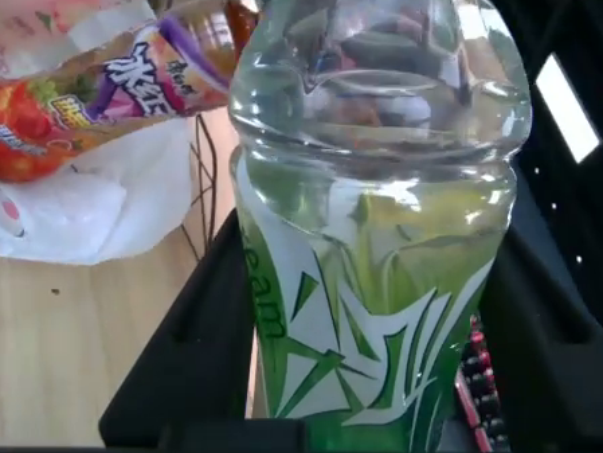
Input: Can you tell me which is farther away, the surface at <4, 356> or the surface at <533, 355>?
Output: Probably the surface at <4, 356>.
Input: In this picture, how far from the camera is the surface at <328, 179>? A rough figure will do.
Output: 84 mm from the camera.
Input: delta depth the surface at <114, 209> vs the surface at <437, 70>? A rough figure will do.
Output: by 228 mm
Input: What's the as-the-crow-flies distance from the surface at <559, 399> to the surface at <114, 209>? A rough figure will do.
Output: About 295 mm apart.
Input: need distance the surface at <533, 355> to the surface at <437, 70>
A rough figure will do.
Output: The distance is about 55 mm.
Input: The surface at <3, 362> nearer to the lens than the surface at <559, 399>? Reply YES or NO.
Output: NO
